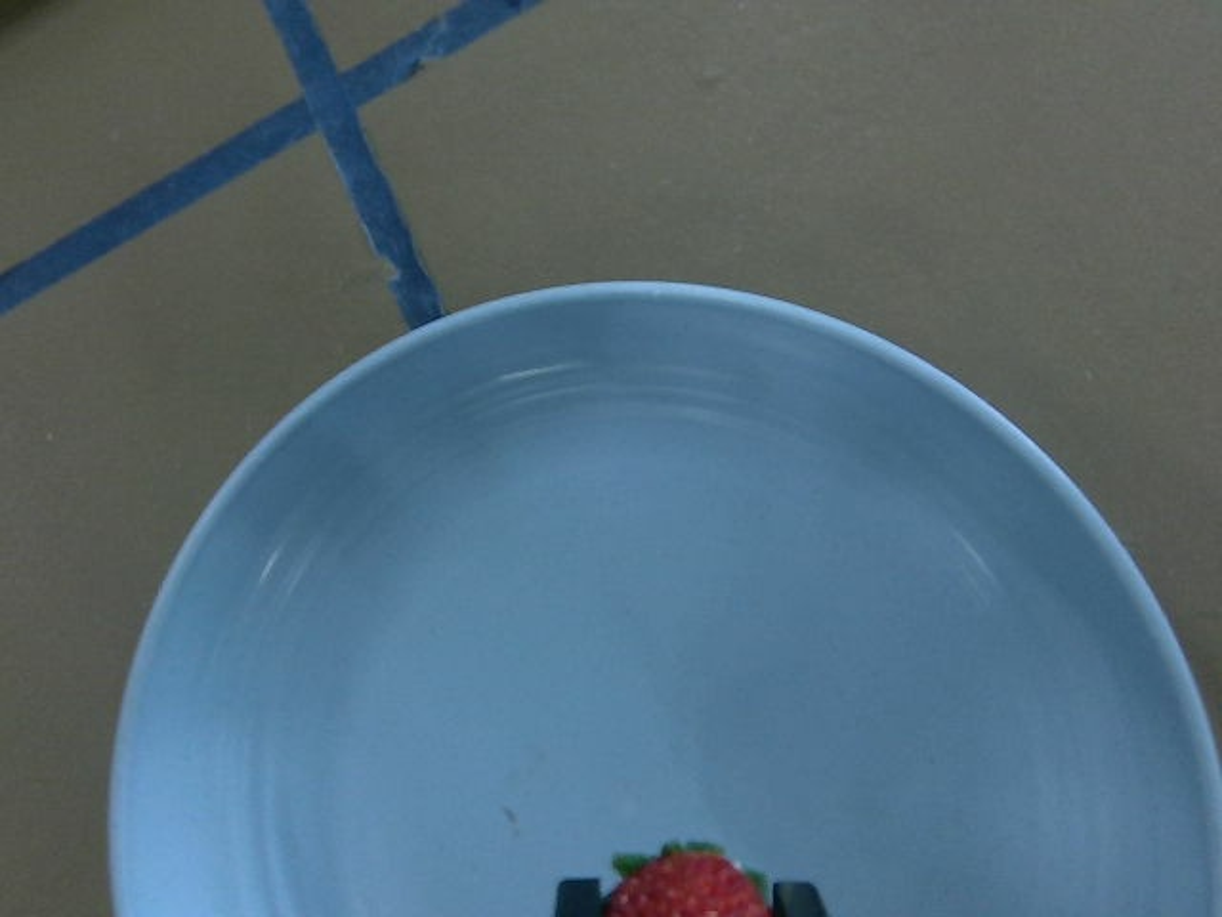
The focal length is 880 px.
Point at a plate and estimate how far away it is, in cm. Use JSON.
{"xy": [382, 629], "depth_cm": 18.9}
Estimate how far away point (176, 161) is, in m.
0.214
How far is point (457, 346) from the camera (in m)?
0.172
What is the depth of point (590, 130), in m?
0.195
